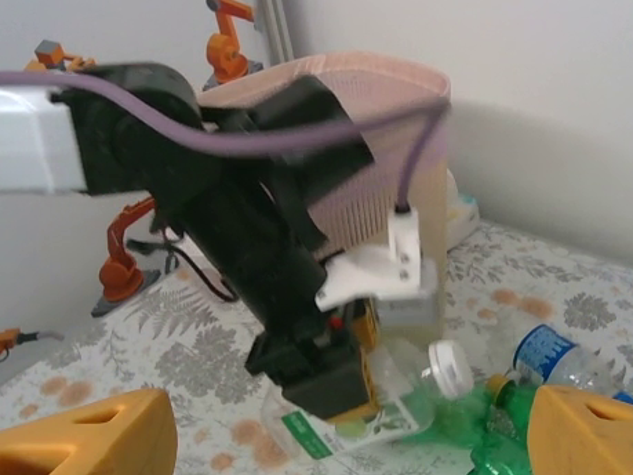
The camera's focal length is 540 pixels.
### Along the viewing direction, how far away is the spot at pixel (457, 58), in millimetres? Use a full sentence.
The spot at pixel (457, 58) sits 756 mm from the camera.

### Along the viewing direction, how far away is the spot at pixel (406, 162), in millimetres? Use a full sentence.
The spot at pixel (406, 162) sits 462 mm from the camera.

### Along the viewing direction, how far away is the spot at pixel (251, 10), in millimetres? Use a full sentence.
The spot at pixel (251, 10) sits 900 mm from the camera.

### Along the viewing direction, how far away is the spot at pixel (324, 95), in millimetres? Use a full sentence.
The spot at pixel (324, 95) sits 319 mm from the camera.

